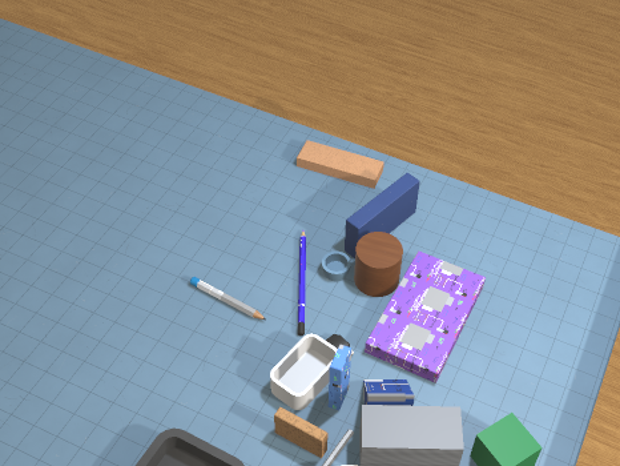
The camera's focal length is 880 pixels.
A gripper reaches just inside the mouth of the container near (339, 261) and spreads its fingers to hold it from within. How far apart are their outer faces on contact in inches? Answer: 1.0
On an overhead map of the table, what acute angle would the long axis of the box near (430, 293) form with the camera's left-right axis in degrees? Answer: 62
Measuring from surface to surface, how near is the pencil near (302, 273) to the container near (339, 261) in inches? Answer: 0.7
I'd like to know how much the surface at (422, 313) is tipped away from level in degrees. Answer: 0
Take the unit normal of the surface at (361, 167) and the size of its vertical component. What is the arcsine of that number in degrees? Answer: 89
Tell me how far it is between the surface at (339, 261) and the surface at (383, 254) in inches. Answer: 2.8
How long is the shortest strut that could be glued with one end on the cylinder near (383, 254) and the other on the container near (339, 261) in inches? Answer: 0.2
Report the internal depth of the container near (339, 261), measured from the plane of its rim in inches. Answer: 0.5
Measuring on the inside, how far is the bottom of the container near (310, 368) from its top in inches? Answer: 1.0
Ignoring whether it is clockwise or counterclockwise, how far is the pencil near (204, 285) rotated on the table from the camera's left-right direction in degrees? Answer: 33
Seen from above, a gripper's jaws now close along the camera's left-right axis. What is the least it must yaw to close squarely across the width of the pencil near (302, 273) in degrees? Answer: 1
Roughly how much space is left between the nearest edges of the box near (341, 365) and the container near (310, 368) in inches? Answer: 0.4
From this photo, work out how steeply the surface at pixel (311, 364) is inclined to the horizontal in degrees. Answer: 0
